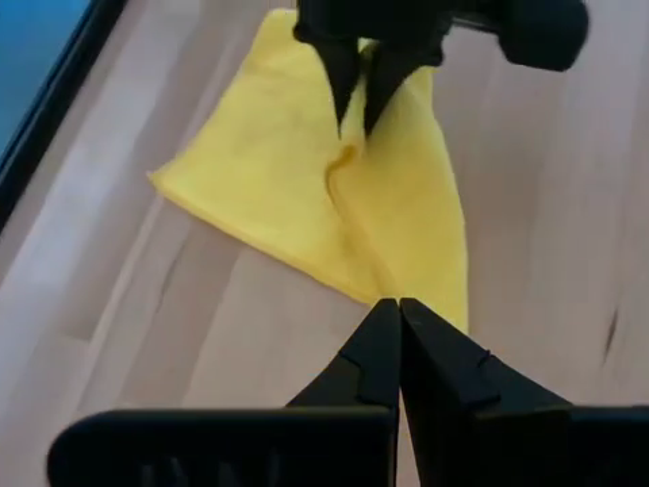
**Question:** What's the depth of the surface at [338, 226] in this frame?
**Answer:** about 29.8 cm

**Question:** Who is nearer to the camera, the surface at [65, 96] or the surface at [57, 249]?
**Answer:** the surface at [57, 249]

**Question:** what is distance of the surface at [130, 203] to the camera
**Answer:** about 36.5 cm

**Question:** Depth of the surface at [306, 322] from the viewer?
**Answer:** about 28.1 cm

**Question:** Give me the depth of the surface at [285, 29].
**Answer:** about 38.2 cm

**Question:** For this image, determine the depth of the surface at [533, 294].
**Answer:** about 24.4 cm

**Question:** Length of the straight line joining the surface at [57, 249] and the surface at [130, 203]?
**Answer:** about 7.3 cm

